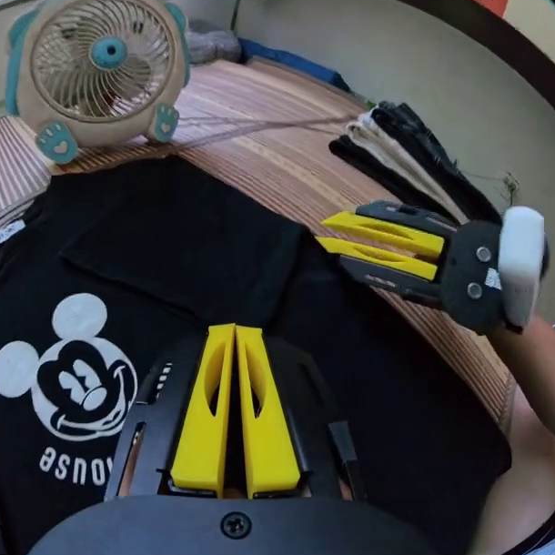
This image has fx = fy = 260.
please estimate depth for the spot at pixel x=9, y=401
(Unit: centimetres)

roughly 12.8cm

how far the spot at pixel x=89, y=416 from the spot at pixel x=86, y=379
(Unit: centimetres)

roughly 3.5cm

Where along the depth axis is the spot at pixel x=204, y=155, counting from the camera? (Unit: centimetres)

roughly 48.0cm

